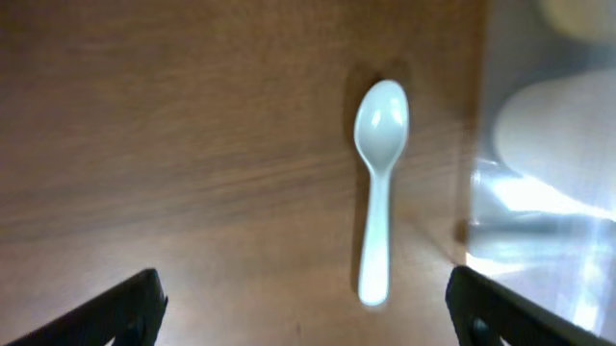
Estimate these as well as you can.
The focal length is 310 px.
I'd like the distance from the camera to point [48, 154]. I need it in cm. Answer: 19 cm
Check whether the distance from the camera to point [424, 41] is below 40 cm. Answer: yes
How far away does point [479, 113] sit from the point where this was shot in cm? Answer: 20 cm
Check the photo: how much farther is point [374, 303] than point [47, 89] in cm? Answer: 5 cm
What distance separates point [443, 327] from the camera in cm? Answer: 25 cm
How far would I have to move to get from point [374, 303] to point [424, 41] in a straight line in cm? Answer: 18 cm
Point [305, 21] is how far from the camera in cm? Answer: 17 cm
